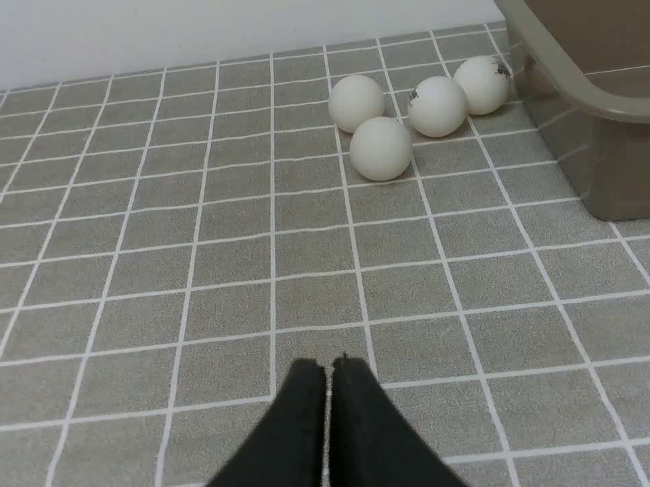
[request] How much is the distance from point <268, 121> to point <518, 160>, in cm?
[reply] 18.2
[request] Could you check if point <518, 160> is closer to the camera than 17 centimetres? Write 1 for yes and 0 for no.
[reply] 0
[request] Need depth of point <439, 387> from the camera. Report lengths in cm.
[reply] 27.4
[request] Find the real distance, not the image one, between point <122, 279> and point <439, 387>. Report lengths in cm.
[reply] 18.6
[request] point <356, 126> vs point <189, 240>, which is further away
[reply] point <356, 126>
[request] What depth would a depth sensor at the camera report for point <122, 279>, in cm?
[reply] 34.5
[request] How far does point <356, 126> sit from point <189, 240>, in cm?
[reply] 14.9
